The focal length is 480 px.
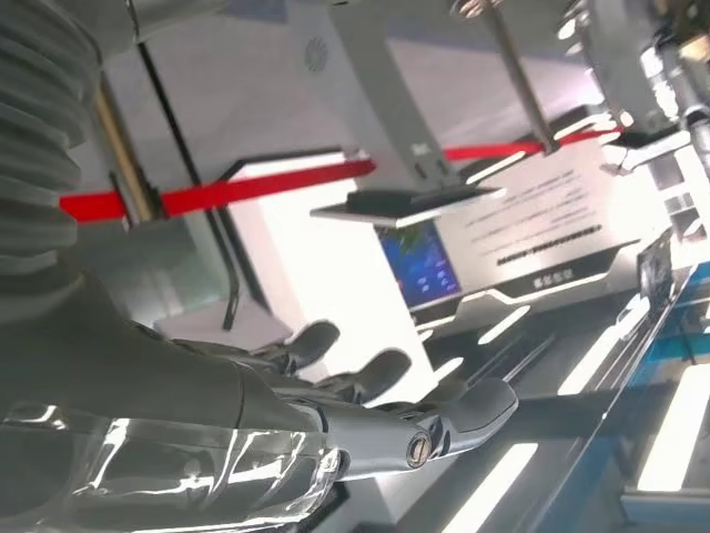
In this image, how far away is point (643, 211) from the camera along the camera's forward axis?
5.955 m

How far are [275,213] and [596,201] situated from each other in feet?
15.696

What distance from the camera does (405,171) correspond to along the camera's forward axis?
1.173 metres

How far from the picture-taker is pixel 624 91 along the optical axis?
8.882ft

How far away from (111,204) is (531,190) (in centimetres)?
688.3

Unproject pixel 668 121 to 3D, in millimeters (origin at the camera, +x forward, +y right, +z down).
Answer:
(2614, 1815, -841)

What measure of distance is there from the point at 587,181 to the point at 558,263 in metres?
1.285

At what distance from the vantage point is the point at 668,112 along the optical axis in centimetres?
264.5

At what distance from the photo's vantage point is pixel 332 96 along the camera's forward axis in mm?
1280

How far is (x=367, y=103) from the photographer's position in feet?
3.931

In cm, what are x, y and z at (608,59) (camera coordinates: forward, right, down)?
(273.2, 151.5, -123.9)

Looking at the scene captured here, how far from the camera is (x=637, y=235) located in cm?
608.1

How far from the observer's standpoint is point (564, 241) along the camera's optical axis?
6776 millimetres

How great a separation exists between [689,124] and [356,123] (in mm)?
1093

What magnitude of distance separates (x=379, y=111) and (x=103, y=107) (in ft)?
2.051

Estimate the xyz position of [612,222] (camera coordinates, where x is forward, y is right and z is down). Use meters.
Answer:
(6.239, 3.526, -0.600)

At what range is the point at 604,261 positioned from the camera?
21.153 ft
